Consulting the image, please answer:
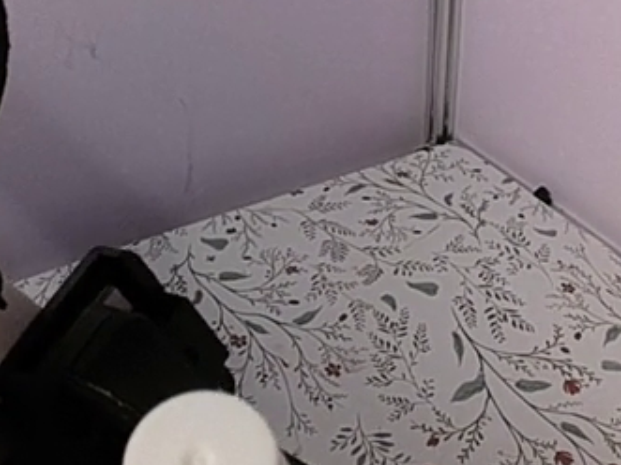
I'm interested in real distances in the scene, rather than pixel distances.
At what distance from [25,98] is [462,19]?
537mm

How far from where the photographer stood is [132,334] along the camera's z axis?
0.435ft

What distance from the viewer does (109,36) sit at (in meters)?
0.62

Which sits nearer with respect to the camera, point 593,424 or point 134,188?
point 593,424

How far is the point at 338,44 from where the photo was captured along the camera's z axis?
2.465 feet

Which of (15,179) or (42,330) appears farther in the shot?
(15,179)

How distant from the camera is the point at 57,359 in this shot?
0.435 ft

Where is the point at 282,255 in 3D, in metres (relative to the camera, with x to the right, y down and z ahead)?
(-0.029, 0.024, 0.656)

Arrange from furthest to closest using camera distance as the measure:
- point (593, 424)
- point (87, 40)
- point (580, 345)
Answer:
point (87, 40) → point (580, 345) → point (593, 424)

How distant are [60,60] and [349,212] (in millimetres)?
354

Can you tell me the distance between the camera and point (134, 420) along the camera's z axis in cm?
11.9

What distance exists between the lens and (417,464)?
0.45 m

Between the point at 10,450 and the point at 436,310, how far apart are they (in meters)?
0.49

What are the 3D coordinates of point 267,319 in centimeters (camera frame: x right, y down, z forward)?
(-3.9, 8.0, 58.0)

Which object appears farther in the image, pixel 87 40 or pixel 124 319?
pixel 87 40

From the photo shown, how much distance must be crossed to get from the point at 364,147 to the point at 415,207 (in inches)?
6.62

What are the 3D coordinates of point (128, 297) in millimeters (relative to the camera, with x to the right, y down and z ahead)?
(-46, 16, 157)

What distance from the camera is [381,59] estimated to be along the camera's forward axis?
791 mm

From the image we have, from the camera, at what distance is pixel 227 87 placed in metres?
0.72

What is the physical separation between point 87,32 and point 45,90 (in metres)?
0.07

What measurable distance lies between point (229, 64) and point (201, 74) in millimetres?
34

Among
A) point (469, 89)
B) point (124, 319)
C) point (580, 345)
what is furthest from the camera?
point (469, 89)

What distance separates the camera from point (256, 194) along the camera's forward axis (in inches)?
31.81
